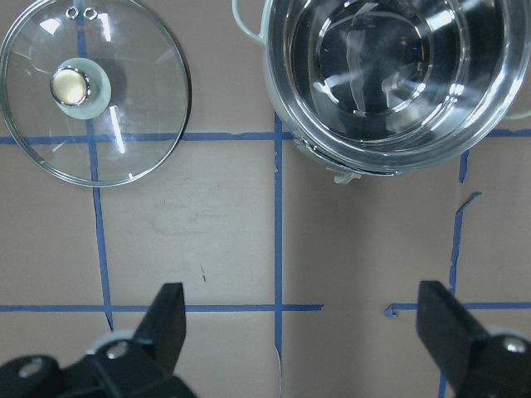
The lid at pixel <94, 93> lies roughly 38.4 cm from the fingertips.
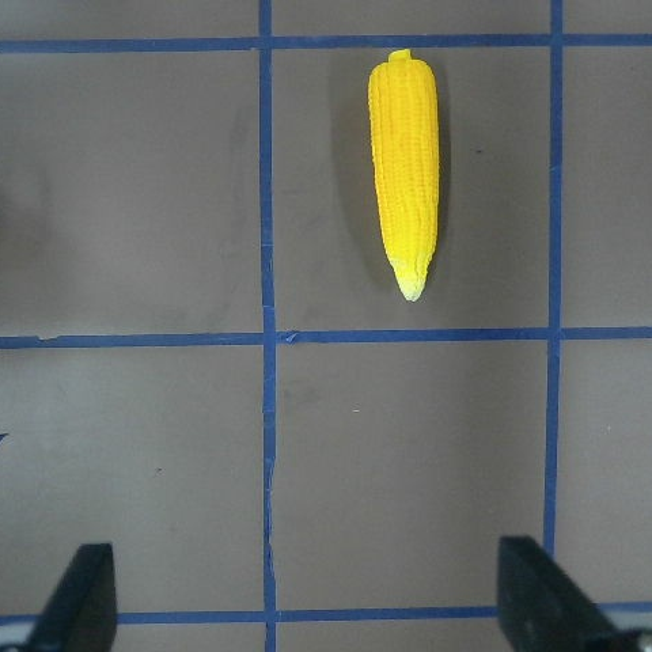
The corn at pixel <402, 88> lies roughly 40.2 cm from the fingertips.
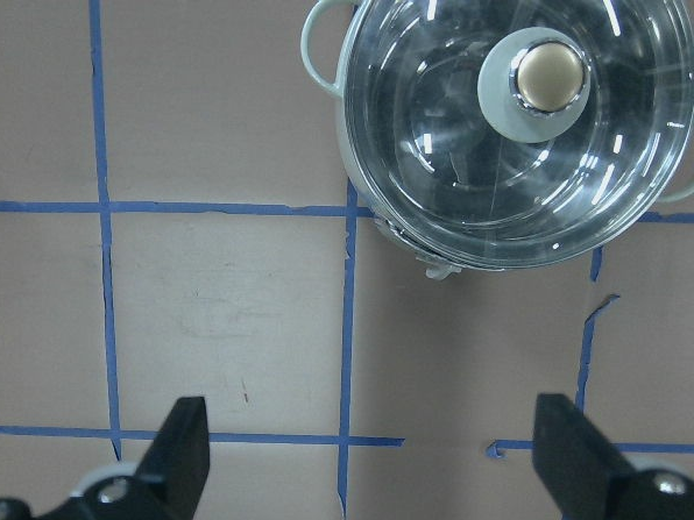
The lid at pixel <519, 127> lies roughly 24.1 cm from the fingertips.
